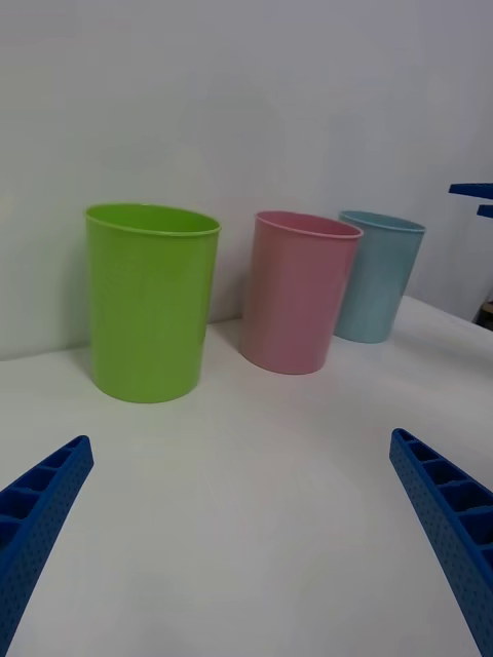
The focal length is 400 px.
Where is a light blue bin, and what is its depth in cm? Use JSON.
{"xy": [385, 257], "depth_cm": 65.5}
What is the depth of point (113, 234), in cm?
40.4
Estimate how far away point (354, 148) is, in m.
0.74
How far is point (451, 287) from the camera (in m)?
1.24
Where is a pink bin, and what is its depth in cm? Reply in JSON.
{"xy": [298, 279], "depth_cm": 52.5}
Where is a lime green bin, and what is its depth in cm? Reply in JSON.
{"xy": [149, 283], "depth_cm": 42.3}
